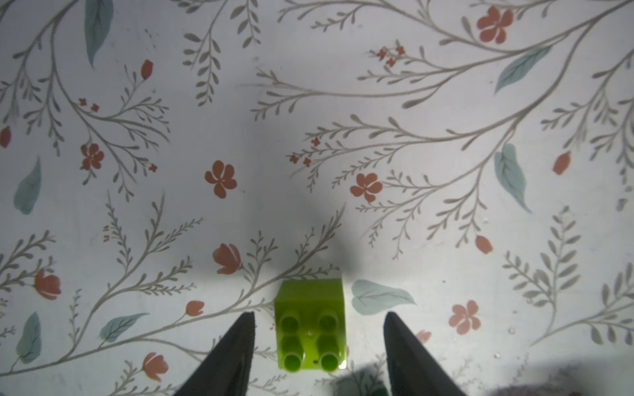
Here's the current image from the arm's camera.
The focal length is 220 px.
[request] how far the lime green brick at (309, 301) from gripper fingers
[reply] 0.8 cm.
